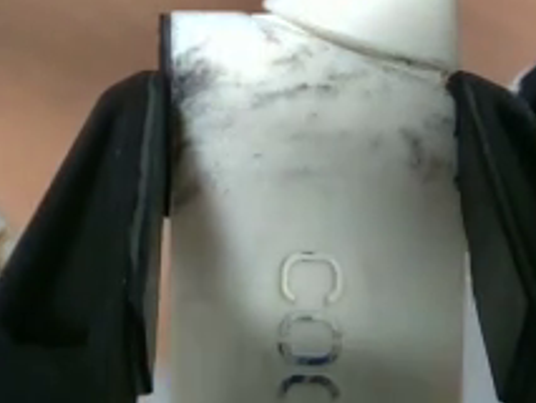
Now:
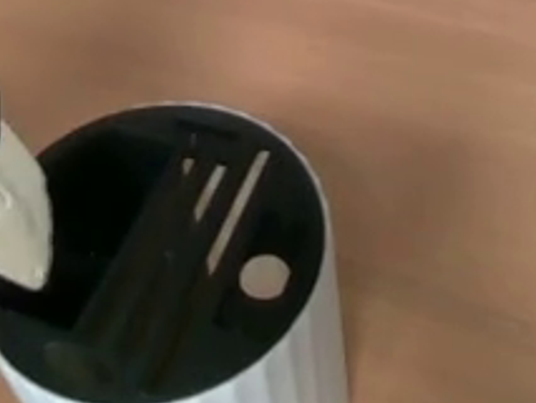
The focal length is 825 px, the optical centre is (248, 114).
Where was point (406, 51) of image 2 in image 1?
out of view
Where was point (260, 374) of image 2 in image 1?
out of view
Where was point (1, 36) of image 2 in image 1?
out of view
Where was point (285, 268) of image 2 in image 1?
out of view
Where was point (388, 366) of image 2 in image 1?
out of view
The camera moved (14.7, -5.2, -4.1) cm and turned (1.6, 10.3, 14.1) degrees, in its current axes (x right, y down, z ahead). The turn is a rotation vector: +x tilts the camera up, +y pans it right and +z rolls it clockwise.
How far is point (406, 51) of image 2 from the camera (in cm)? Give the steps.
In image 1: out of view, so can't triangulate
Depth ≈ 67.3 cm
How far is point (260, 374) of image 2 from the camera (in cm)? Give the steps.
In image 1: out of view, so can't triangulate
Depth ≈ 30.6 cm
